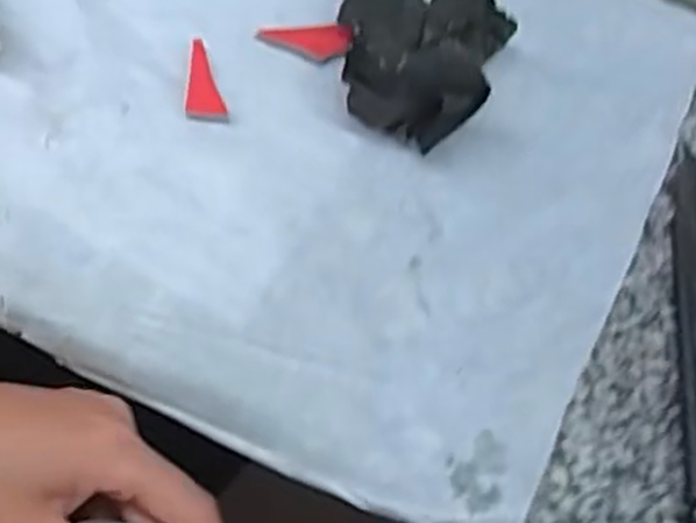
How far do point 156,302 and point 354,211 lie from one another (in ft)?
0.272

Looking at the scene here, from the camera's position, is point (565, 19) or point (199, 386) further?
point (565, 19)

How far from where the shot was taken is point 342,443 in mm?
322

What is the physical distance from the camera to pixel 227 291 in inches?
13.26

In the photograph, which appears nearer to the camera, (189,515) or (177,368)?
(189,515)

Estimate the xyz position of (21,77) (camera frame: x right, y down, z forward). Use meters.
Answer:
(-0.130, -0.073, 0.358)

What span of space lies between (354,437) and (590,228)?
122 mm

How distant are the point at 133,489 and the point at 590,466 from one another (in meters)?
0.162

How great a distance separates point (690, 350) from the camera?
34.5 cm

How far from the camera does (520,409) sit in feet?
1.098

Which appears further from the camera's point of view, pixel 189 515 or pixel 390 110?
pixel 390 110

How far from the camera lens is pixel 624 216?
0.363 metres

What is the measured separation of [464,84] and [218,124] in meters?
0.095

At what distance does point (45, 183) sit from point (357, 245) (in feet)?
0.402

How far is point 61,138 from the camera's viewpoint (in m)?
0.352

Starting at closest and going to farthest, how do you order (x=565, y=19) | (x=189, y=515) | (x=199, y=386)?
1. (x=189, y=515)
2. (x=199, y=386)
3. (x=565, y=19)

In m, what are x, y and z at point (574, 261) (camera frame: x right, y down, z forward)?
(0.085, 0.001, 0.354)

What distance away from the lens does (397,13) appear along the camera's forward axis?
356 mm

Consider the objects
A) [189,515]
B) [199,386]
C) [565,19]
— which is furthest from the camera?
[565,19]

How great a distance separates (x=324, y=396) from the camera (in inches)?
12.89

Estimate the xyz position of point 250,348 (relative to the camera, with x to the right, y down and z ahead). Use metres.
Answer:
(-0.036, 0.032, 0.331)

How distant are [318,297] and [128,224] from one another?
0.077 m

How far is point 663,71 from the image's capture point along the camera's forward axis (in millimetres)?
390
